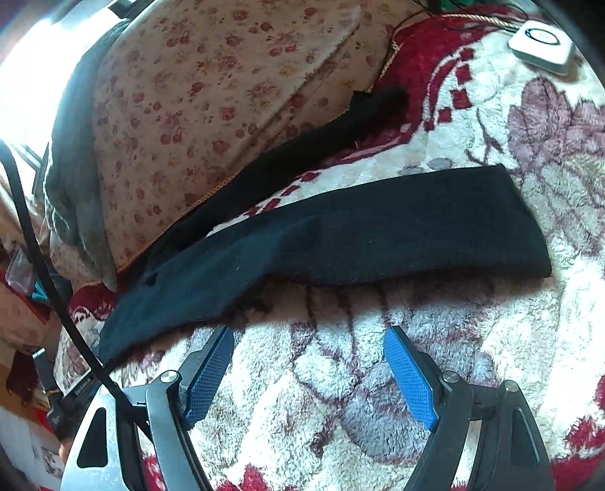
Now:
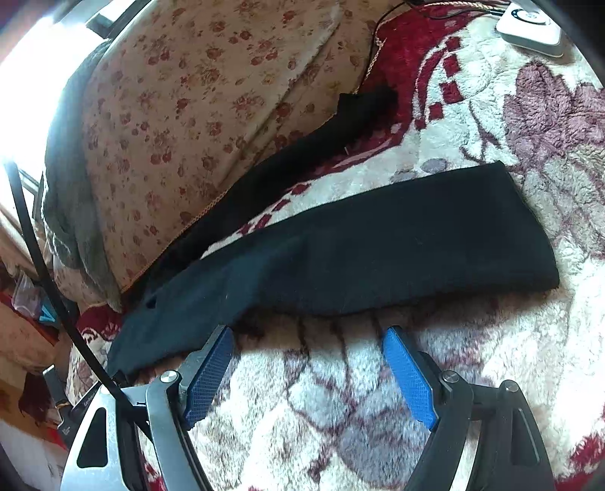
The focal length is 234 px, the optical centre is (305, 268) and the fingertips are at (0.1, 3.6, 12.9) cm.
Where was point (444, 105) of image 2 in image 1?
[453, 110]
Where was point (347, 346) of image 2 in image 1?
[353, 318]
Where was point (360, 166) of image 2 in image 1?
[370, 160]
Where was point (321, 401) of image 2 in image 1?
[328, 372]
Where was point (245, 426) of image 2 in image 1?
[246, 400]
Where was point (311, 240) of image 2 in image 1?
[324, 219]
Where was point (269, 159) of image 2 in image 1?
[279, 147]
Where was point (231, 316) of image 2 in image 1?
[238, 290]
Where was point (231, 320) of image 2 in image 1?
[238, 293]
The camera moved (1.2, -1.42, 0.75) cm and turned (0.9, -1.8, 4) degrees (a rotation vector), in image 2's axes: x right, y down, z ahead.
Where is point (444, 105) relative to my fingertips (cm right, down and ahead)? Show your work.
Match in image 1: (453, 110)
Lens distortion: too large to triangulate
Depth ~ 15.8 cm
Right of the camera ~ 13.8 cm
Down from the camera ~ -16.1 cm
Offset = (right, down, depth) - fingertips = (13.8, -16.1, 15.8) - (0.1, 3.6, 12.9) = (13.7, -19.7, 2.9) cm
Between the fingers? no
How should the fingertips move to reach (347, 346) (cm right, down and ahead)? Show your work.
Match in image 1: (353, 318)
Lens distortion: small
With the camera's turn undone = (353, 318) rotated by (-0.9, 1.8, -4) degrees = (364, 318)
Parallax in y = 318 - 346 = -28 px
Pixels from centre = 318 - 268 = 50 px
Depth = (focal length * move down - pixels from centre * move ahead) / parallax = (234 * (-1.42) - 50 * 0.75) / (-28) = (-332.28 - 37.5) / (-28) = -369.78 / (-28) = 13.2 cm
Right of the camera ~ 2.5 cm
Down from the camera ~ 4.6 cm
Offset = (right, down, depth) - fingertips = (2.5, 4.6, 13.2) - (0.1, 3.6, 12.9) = (2.4, 1.0, 0.3) cm
Between the fingers? maybe
